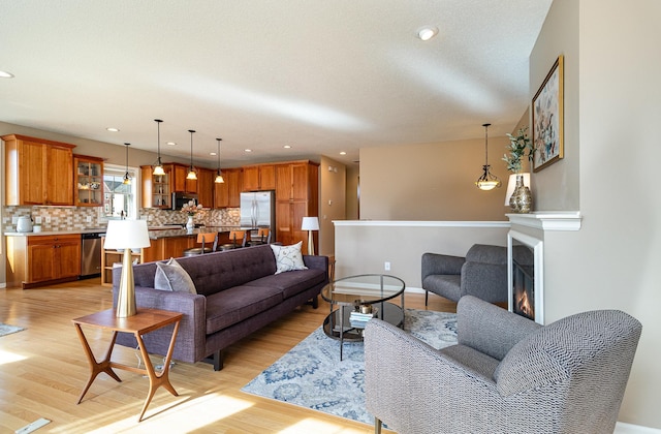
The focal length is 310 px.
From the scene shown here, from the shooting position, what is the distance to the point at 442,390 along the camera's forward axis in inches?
45.5

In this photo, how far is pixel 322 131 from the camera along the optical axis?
5.45m

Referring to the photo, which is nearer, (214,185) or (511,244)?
(511,244)

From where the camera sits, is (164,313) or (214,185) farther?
(214,185)

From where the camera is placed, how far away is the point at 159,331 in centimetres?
227

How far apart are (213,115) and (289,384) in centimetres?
372

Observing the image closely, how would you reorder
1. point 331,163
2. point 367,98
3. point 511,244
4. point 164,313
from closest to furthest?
1. point 164,313
2. point 511,244
3. point 367,98
4. point 331,163

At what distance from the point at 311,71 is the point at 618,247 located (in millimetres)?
2773

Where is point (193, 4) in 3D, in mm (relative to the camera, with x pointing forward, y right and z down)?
(2105, -921, -1428)

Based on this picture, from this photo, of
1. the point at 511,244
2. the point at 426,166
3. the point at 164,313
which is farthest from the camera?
the point at 426,166

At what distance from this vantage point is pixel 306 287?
366 cm

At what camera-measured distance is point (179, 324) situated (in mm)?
2131

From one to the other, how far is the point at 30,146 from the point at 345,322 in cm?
581

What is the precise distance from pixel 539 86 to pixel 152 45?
10.4 feet

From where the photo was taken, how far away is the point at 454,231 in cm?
465

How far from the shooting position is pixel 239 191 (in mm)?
8070

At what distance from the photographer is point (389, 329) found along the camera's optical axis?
1.40 m

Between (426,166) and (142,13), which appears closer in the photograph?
(142,13)

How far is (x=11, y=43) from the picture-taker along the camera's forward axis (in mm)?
2588

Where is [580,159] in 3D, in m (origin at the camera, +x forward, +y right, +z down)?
(1.65, 1.32, -0.30)

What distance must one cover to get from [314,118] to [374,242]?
7.06ft

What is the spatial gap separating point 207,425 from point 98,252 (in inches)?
218

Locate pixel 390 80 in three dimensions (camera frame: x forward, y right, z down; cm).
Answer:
(333, 64, -146)
